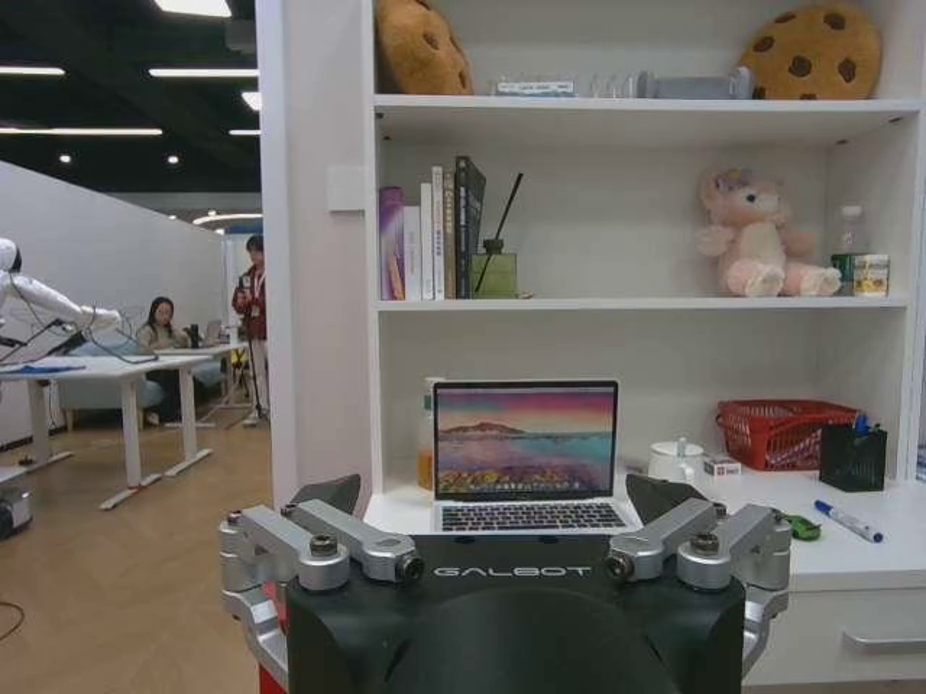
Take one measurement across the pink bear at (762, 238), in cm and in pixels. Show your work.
Physical size ≈ 17.4 cm
Opposite edges: (719, 269), (789, 220)
Size in pixels = √((789 − 719)² + (269 − 220)²) = 85 px
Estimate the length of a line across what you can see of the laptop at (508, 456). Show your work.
Physical size ≈ 29.7 cm
Opposite edges: (434, 456), (615, 456)
Size in pixels = 615 − 434 = 181 px
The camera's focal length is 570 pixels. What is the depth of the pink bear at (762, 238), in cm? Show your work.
Depth = focal length × physical size ÷ size in pixels = 570 × 17.4 ÷ 85 = 116.7 cm
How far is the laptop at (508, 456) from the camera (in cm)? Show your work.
Depth = focal length × physical size ÷ size in pixels = 570 × 29.7 ÷ 181 = 93.5 cm
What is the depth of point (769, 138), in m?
1.15
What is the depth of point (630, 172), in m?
1.22
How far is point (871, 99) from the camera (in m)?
1.10
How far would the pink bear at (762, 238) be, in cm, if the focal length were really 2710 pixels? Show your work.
Depth = focal length × physical size ÷ size in pixels = 2710 × 17.4 ÷ 85 = 554.8 cm
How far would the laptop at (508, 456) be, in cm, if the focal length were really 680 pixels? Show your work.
Depth = focal length × physical size ÷ size in pixels = 680 × 29.7 ÷ 181 = 111.6 cm
